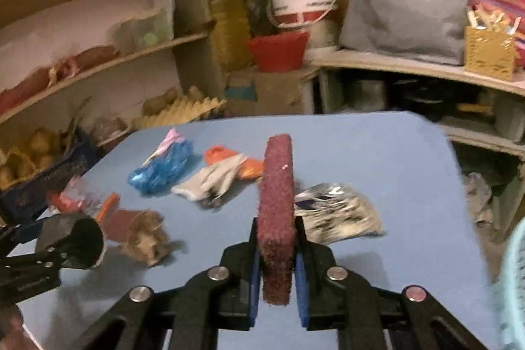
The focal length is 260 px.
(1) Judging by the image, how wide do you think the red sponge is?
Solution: 1.3 centimetres
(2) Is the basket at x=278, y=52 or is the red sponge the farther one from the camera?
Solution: the basket
